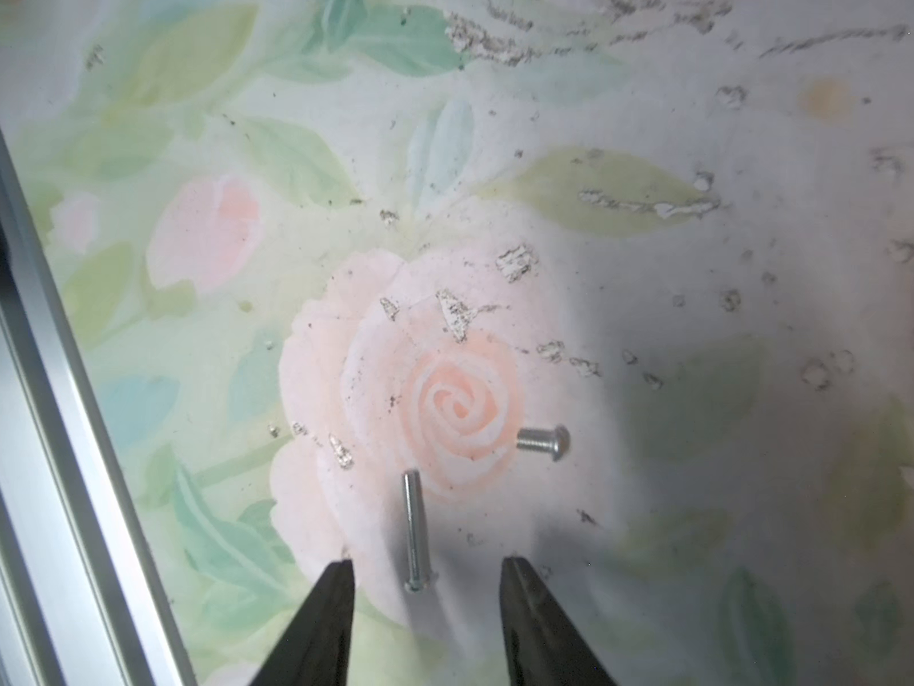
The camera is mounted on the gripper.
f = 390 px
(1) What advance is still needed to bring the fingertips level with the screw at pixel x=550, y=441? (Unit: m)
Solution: 0.033 meters
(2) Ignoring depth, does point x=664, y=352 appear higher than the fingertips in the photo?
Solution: Yes
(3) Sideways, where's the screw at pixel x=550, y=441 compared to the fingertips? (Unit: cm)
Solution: Right 4.0 centimeters
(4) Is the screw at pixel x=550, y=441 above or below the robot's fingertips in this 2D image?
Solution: Above
